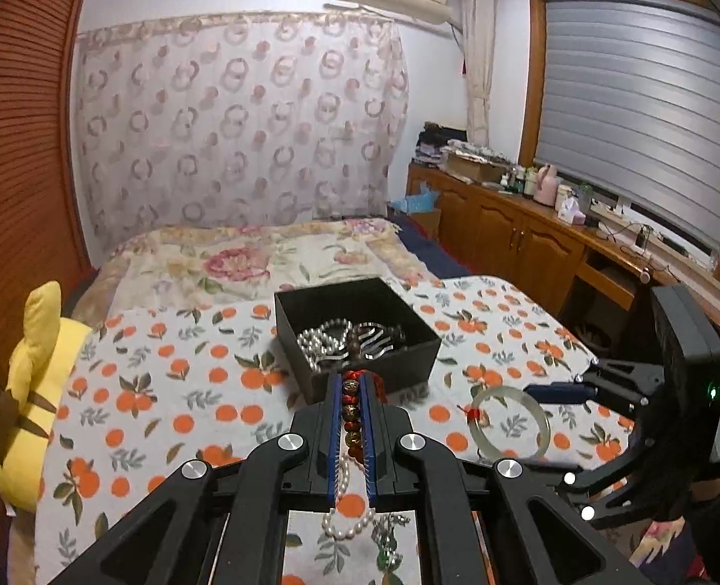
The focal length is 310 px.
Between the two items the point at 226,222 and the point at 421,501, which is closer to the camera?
the point at 421,501

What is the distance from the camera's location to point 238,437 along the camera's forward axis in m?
0.228

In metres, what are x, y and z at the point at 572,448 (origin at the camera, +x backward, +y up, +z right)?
(-0.234, -0.155, 0.218)

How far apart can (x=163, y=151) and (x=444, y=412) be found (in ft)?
6.866

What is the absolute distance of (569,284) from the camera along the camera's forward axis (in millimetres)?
1226

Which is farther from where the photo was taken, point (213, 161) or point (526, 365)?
point (213, 161)

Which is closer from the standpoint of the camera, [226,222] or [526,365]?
[526,365]

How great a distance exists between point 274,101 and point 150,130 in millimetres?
825

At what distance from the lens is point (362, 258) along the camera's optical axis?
4.002ft

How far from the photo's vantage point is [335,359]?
0.309 meters

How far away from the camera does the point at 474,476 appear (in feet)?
0.225

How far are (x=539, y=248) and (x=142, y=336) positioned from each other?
1.581 meters

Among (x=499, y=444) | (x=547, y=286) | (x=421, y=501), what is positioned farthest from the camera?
(x=547, y=286)

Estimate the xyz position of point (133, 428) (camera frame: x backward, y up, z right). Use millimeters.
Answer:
(-208, -122, -206)

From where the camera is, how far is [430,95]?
6.645 ft

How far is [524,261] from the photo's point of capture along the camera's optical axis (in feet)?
4.793

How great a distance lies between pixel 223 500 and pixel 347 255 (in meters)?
1.206

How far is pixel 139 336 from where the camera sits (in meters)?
0.312

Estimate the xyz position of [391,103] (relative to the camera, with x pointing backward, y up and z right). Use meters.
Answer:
(-1.948, 1.367, 0.236)

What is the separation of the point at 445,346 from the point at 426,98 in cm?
231.6

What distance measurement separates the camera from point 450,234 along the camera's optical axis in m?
1.969

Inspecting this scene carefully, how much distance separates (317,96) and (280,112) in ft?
0.874

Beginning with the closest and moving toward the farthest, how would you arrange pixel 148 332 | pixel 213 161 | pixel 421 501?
pixel 421 501 → pixel 148 332 → pixel 213 161
